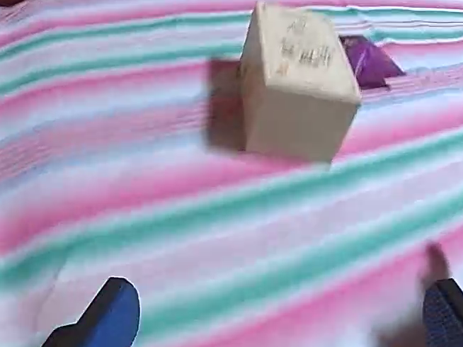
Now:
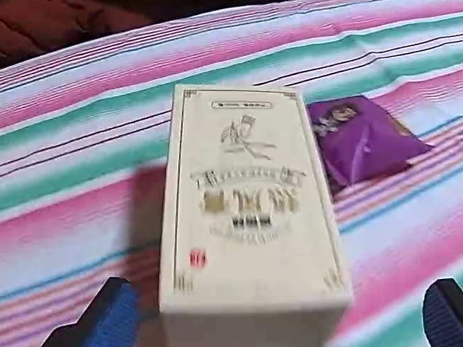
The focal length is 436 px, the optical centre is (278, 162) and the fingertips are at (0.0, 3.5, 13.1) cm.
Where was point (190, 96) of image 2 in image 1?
[268, 6]
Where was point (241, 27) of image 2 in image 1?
out of view
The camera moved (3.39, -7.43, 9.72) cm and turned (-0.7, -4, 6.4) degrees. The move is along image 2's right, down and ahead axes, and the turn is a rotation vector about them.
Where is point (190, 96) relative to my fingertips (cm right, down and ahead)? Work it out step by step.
In image 1: (268, 6)
Lens distortion: too large to triangulate
Estimated depth ≈ 16.2 cm
Right of the camera = (x − centre x) × depth / focal length = (190 − 278) × 16.2 / 436 = -3.3 cm
Down from the camera = (y − centre y) × depth / focal length = (96 − 162) × 16.2 / 436 = -2.5 cm
Offset = (right, down, depth) − fingertips = (-3.3, -2.5, 16.2) − (0.0, 3.5, 13.1) = (-3.3, -6.0, 3.1) cm
If I closed now, would that point be between the fingertips? no
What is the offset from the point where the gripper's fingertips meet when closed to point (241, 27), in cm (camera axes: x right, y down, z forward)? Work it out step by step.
In image 1: out of view, so can't triangulate
Estimated depth ≈ 30.0 cm
Right of the camera ≈ -2.7 cm
Down from the camera ≈ -9.6 cm
Offset = (right, down, depth) − fingertips = (-2.7, -9.6, 30.0) − (0.0, 3.5, 13.1) = (-2.7, -13.1, 16.9) cm
If I closed now, would that point be between the fingertips? no
